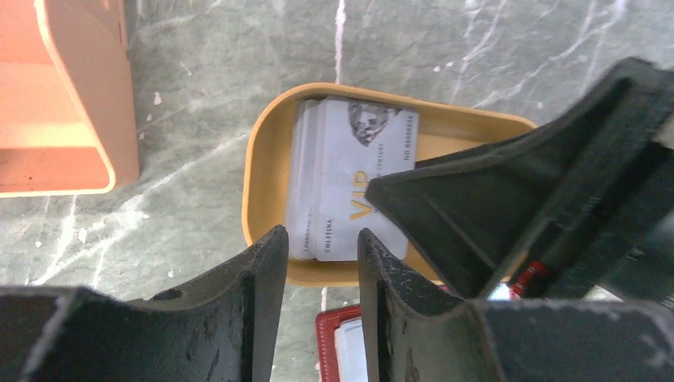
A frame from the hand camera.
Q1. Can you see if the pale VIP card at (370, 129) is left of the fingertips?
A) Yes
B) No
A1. B) No

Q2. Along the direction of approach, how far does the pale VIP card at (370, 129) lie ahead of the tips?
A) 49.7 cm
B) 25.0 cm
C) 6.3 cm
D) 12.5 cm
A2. C) 6.3 cm

